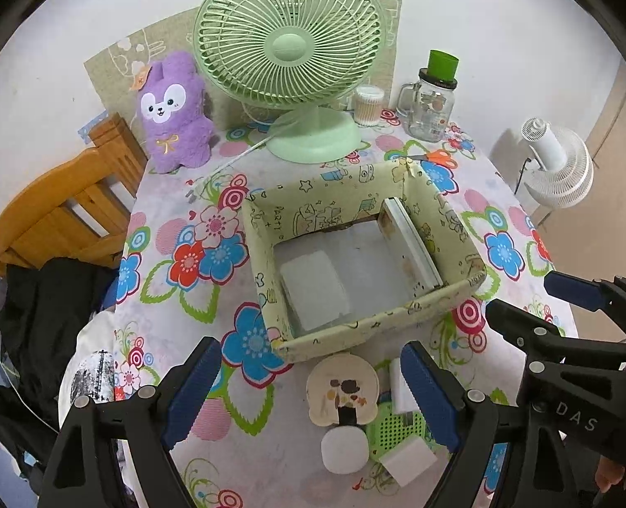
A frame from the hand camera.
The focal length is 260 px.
Looking at this photo, what's the depth of the round compact near column 342, row 390? Answer in a sentence. The round compact near column 342, row 390 lies at roughly 0.224 meters from the camera.
Looking at this photo, what's the depth of the patterned box near column 361, row 248? Answer in a sentence. The patterned box near column 361, row 248 lies at roughly 0.308 meters from the camera.
Looking at this photo, what's the depth of pixel column 152, row 277? Answer in a sentence. Pixel column 152, row 277 lies at roughly 0.307 meters from the camera.
Looking at this photo, what's the depth of pixel column 146, row 317? Answer in a sentence. Pixel column 146, row 317 lies at roughly 0.278 meters from the camera.
Looking at this photo, what's the depth of pixel column 373, row 222? Answer in a sentence. Pixel column 373, row 222 lies at roughly 0.325 meters from the camera.
Looking at this photo, what's the depth of pixel column 398, row 191? Answer in a sentence. Pixel column 398, row 191 lies at roughly 0.287 meters from the camera.
